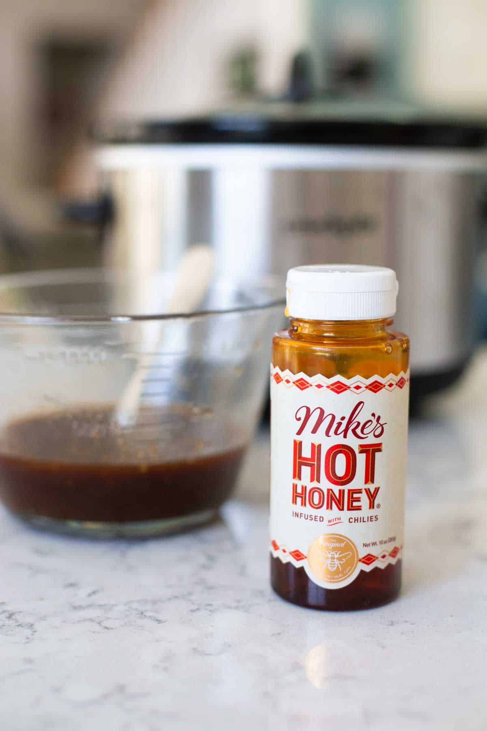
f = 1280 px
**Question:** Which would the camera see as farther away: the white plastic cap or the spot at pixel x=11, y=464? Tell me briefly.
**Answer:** That would be the spot at pixel x=11, y=464.

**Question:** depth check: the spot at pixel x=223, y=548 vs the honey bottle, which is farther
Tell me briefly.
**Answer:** The more distant is the spot at pixel x=223, y=548.

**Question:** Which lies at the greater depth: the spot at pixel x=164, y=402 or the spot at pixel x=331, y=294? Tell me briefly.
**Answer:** I think the spot at pixel x=164, y=402.

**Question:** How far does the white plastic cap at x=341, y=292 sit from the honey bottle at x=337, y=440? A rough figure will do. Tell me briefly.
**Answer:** I'd say 2 inches.

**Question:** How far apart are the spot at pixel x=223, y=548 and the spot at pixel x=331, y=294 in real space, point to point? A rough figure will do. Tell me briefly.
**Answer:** About 6 inches.

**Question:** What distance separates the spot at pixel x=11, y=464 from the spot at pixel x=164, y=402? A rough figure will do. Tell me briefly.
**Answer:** Close to 3 inches.

